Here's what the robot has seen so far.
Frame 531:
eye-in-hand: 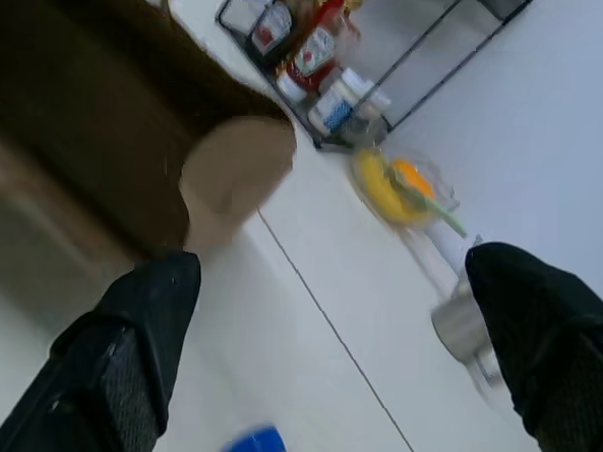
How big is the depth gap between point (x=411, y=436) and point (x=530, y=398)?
Approximately 9.2 inches
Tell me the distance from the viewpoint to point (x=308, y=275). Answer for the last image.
Approximately 13.8 inches
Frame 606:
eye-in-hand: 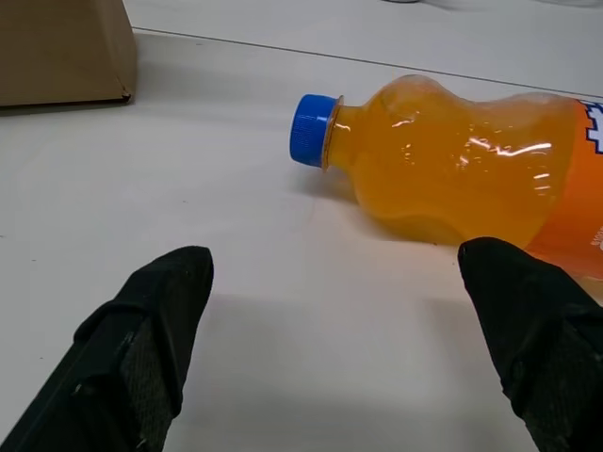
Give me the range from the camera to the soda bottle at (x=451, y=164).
Approximately 5.0 inches
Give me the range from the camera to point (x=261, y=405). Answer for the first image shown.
Approximately 9.0 inches
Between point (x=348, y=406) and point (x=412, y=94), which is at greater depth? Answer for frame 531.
Point (x=412, y=94)
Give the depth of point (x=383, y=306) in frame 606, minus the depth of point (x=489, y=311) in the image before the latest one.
1.7 inches
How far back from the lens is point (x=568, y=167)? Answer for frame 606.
Approximately 4.6 inches
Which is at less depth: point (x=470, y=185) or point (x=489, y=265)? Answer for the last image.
Point (x=489, y=265)
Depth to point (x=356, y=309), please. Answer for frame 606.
Approximately 5.3 inches
